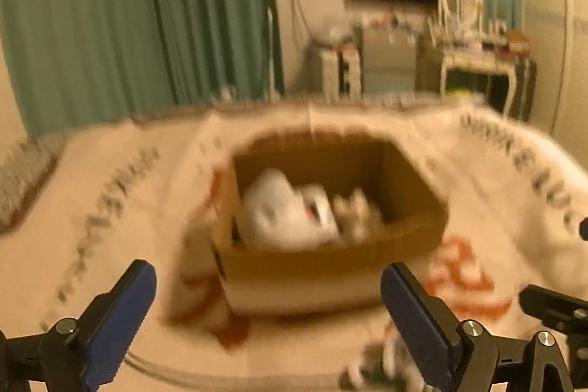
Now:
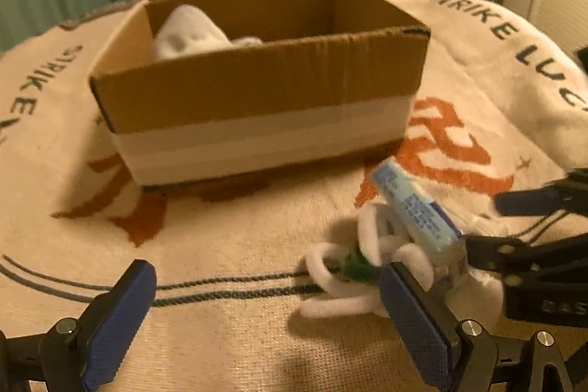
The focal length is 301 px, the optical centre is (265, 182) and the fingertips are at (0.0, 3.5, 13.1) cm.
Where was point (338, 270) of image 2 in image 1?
[368, 377]
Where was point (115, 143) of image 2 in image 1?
[222, 283]
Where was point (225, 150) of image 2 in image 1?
[302, 299]
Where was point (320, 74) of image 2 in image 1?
[370, 258]
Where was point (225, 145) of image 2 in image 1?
[302, 296]
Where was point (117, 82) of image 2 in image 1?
[238, 260]
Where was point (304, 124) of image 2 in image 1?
[356, 285]
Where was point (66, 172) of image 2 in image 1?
[163, 283]
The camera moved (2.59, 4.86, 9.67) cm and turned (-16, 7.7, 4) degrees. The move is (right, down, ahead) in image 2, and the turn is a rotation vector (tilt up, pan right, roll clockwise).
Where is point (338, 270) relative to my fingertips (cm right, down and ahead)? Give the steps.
In image 1: (368, 377)
Lens distortion: too large to triangulate
Depth by eye ≈ 16.7 cm
Right of the camera ≈ 4.3 cm
Down from the camera ≈ 5.1 cm
Offset = (right, down, depth) - fingertips = (4.3, 5.1, 16.7) - (0.0, 3.5, 13.1) = (4.3, 1.6, 3.6) cm
Between the fingers? no
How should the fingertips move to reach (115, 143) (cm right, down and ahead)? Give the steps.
In image 1: (222, 283)
Lens distortion: too large to triangulate
Depth by eye ≈ 17.4 cm
Right of the camera ≈ -9.6 cm
Down from the camera ≈ -2.5 cm
Offset = (right, down, depth) - fingertips = (-9.6, -2.5, 17.4) - (0.0, 3.5, 13.1) = (-9.6, -6.0, 4.3) cm
Between the fingers? no
